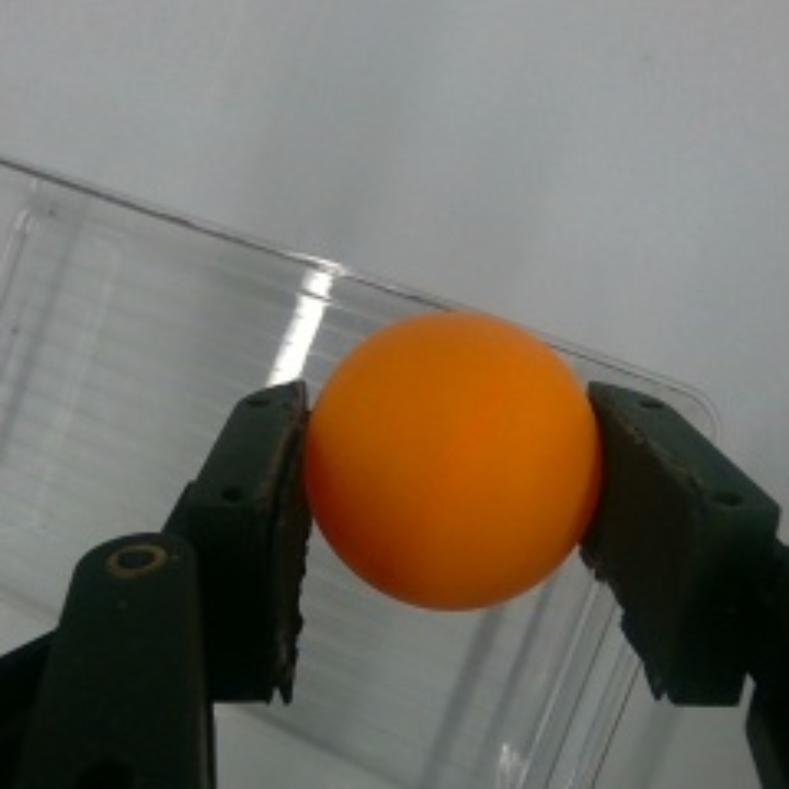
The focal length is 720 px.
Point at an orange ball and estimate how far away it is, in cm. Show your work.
Location: (455, 455)
Edge pixels: (307, 461), (599, 461)
Size in pixels = 599 − 307 = 292 px
Actual size ≈ 3.3 cm
Distance from the camera = focal length × actual size / size in pixels = 720 × 3.3 / 292 = 8.1 cm
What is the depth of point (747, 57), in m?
0.228
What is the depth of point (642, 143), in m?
0.234
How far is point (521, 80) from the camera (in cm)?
24.4
